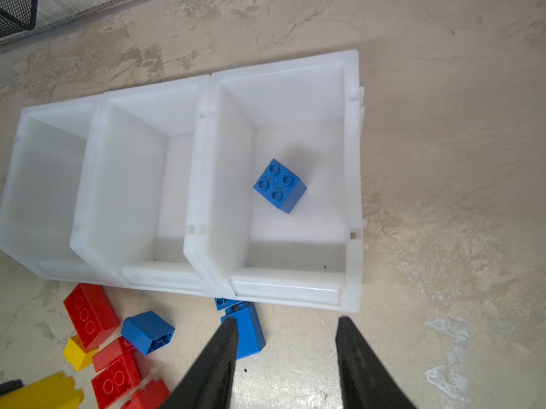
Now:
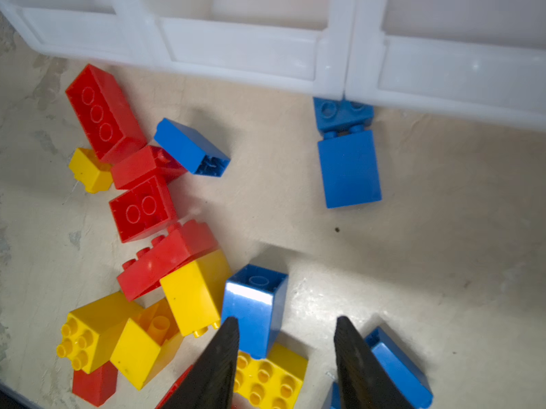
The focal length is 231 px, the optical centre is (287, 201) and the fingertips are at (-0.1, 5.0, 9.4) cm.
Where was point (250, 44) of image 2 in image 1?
[169, 278]
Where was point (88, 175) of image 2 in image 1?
[77, 358]
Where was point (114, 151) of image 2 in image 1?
[95, 340]
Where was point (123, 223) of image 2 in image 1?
[101, 395]
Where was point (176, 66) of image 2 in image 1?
[132, 287]
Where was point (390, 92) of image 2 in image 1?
[242, 296]
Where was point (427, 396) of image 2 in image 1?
out of view
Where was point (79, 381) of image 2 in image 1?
out of view
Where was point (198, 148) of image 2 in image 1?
[148, 337]
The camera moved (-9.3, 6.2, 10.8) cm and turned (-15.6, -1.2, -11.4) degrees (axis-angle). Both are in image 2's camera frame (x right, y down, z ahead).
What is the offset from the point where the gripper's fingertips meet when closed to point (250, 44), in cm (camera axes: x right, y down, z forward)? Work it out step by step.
In image 1: (169, 278)
Lens distortion: small, but non-square pixels can throw off triangulation
Estimated depth ≈ 11.9 cm
Right of the camera ≈ -1.9 cm
Down from the camera ≈ -7.6 cm
From the fingertips = (right, down, depth) − fingertips = (-1.9, -7.6, 11.9) − (-0.1, 5.0, 9.4) = (-1.8, -12.6, 2.5) cm
Is that point where the fingertips would close? no
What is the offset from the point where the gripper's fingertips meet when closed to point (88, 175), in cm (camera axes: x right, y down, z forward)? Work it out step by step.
In image 1: (77, 358)
Lens distortion: small, but non-square pixels can throw off triangulation
Estimated depth ≈ 19.1 cm
Right of the camera ≈ -16.5 cm
Down from the camera ≈ -2.0 cm
From the fingertips = (right, down, depth) − fingertips = (-16.5, -2.0, 19.1) − (-0.1, 5.0, 9.4) = (-16.4, -7.0, 9.7) cm
Is that point where the fingertips would close? no
